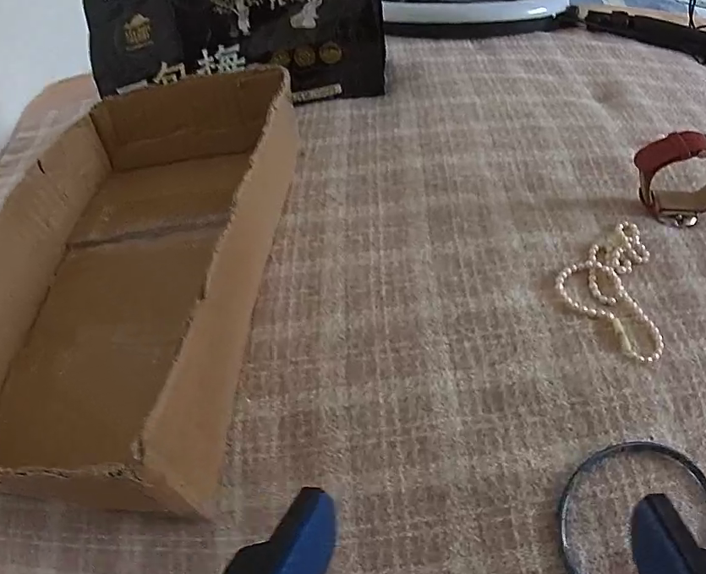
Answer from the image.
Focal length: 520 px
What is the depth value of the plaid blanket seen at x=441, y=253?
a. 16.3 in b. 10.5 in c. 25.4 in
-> b
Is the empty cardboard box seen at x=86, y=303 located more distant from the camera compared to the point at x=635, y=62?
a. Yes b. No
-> b
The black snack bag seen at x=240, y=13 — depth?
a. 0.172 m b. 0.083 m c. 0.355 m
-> c
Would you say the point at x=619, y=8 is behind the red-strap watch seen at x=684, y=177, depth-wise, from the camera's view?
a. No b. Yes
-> b
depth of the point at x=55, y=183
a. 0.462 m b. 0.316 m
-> b
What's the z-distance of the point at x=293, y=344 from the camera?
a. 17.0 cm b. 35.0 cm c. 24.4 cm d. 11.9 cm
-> c
